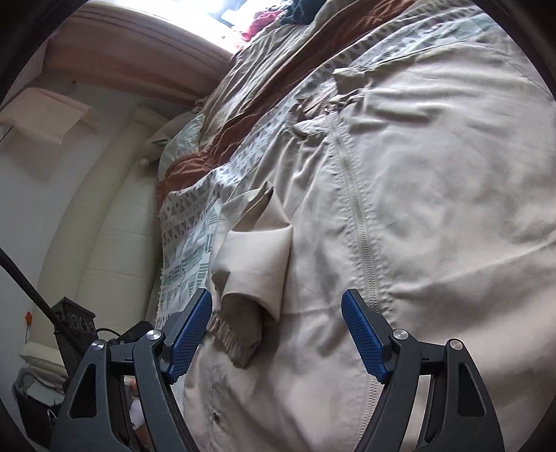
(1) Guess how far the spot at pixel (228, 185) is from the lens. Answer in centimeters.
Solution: ~56.2 cm.
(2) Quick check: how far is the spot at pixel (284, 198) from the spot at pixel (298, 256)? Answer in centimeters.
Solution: ~12.0 cm.
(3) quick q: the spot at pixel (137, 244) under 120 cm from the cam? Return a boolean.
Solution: True
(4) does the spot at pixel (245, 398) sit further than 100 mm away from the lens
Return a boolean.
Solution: True
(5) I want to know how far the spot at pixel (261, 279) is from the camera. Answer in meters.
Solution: ~0.239 m.
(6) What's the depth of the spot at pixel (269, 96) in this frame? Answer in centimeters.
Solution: ~58.7 cm.
